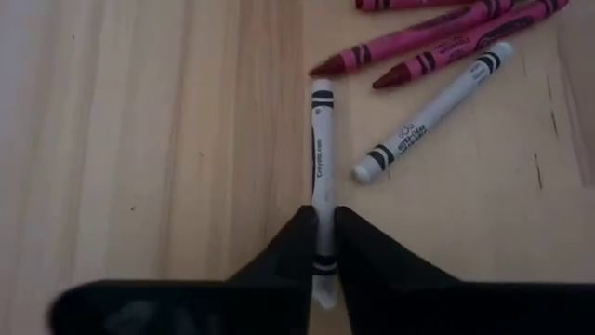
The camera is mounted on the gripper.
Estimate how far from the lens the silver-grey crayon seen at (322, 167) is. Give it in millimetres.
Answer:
I'd estimate 98 mm.
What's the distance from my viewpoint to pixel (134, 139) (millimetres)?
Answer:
Its depth is about 105 mm.
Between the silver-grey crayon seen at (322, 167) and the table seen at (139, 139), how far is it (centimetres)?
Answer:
That's roughly 6.4 cm.
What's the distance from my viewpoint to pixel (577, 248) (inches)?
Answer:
Depth: 4.0 in.
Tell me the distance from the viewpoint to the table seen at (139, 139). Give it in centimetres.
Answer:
10.5 cm.
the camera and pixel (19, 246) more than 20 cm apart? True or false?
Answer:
False.
